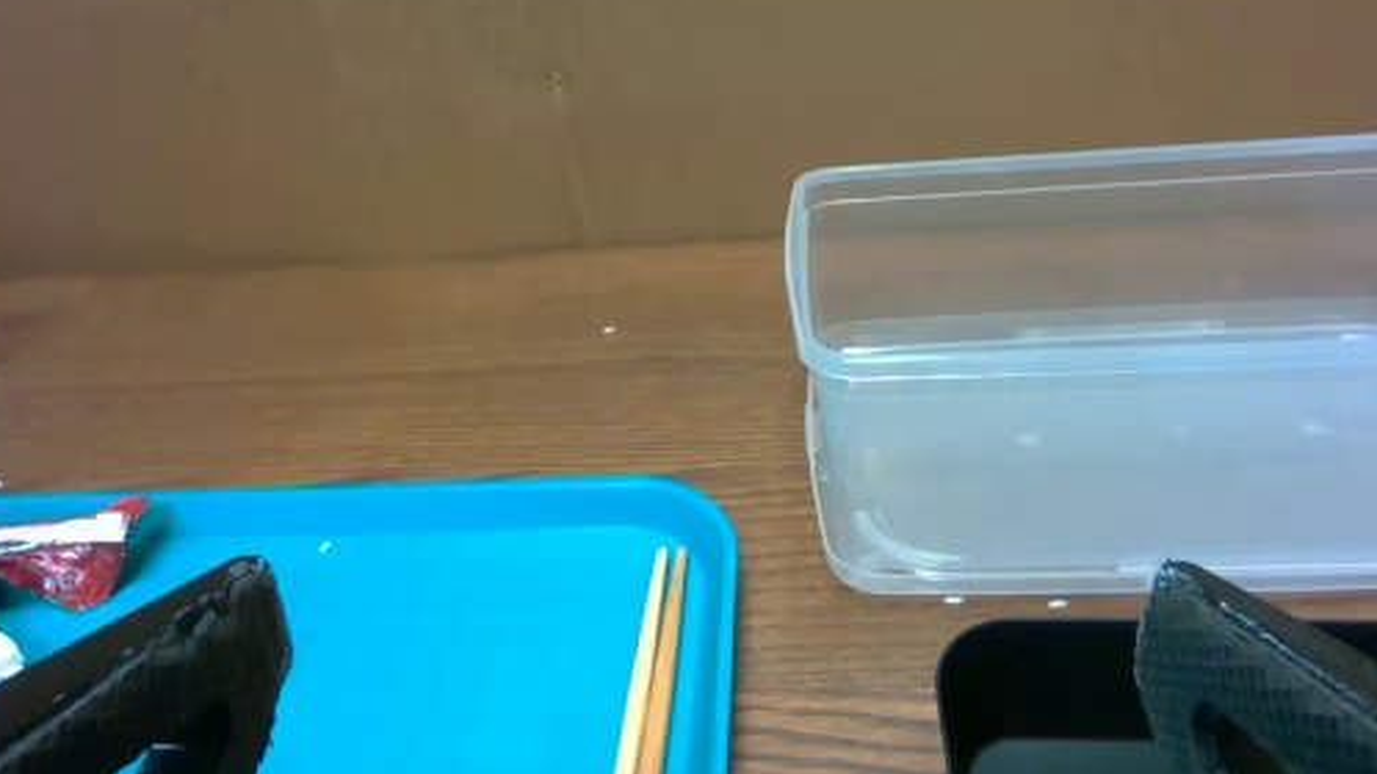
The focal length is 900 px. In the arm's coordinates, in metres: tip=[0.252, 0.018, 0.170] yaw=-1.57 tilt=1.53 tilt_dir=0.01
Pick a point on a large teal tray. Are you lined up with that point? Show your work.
Large teal tray: at (460, 587)
Where the gripper would land if lowered straight down: below the image
Offset right in the image ~ -0.119 m
Offset up in the image ~ 0.194 m
Image right, in the arm's axes = (cos(yaw), sin(yaw)) = (cos(-1.57), sin(-1.57)) = (0.001, -1.000)
Image up, in the arm's axes = (-sin(yaw), cos(yaw)) = (1.000, 0.001)
Move = offset right * image right + offset up * image up = -0.119 * (0.001, -1.000) + 0.194 * (1.000, 0.001) = (0.194, 0.119) m
Goal = tip + move = (0.252, 0.018) + (0.194, 0.119) = (0.446, 0.137) m
Distance to move = sqrt(0.194**2 + 0.119**2) = 0.228 m
Lined up (within 0.02 m)? 0.228 >= 0.02, so no
